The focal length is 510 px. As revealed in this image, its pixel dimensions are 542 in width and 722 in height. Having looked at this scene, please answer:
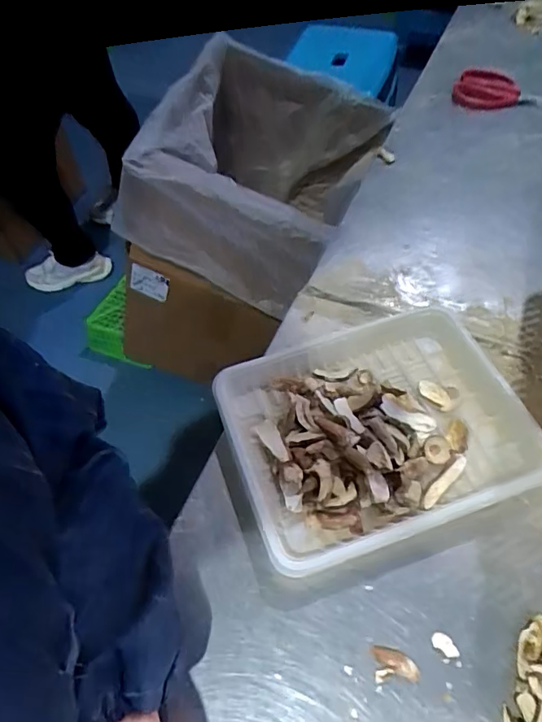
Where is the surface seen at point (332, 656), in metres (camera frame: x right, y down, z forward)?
(0.046, 0.224, 0.388)

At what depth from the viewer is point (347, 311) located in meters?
0.58

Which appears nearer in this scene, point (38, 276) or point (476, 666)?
point (476, 666)

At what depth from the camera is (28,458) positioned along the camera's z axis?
0.26 meters

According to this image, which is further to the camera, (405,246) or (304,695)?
(405,246)

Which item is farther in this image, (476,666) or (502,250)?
(502,250)

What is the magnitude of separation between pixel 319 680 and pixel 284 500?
0.448ft

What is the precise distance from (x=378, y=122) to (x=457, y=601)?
0.89 meters

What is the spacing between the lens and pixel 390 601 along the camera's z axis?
407mm

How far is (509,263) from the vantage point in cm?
59.4

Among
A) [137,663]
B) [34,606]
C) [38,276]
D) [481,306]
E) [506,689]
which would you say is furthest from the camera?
[38,276]

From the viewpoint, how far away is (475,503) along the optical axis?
417 millimetres

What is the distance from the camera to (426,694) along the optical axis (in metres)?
0.37

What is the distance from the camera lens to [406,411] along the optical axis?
1.563 ft

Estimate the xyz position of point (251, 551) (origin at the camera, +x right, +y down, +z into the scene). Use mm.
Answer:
(-16, 163, 437)

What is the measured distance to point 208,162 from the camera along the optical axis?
3.419 ft

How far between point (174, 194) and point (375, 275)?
0.49 m

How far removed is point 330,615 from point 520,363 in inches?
12.21

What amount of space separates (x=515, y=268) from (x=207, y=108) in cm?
81.5

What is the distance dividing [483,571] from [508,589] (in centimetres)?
2.2

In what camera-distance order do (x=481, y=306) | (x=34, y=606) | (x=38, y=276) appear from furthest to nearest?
(x=38, y=276)
(x=481, y=306)
(x=34, y=606)

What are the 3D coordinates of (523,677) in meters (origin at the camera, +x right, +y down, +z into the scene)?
(0.182, 0.229, 0.370)

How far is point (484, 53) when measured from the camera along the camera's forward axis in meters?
0.79
